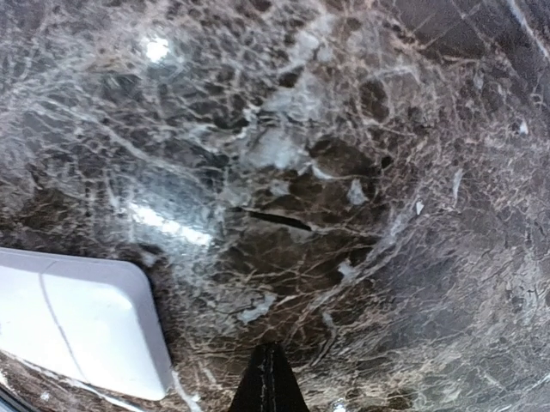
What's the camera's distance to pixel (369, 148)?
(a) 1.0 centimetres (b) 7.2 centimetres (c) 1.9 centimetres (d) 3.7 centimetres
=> b
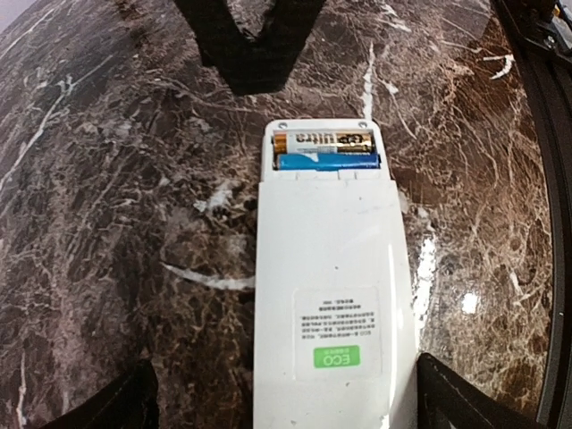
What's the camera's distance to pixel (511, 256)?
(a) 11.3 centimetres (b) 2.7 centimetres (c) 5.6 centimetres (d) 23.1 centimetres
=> a
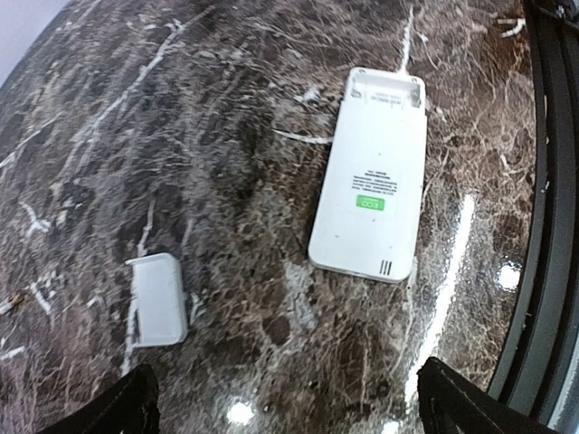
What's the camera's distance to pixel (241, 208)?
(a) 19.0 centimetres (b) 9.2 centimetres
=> a
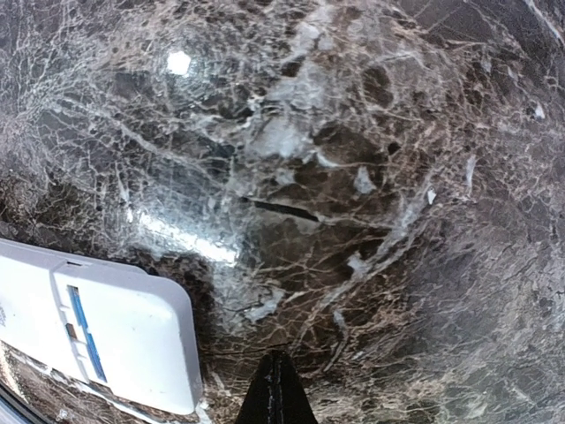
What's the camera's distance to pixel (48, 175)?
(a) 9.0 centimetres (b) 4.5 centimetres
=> a
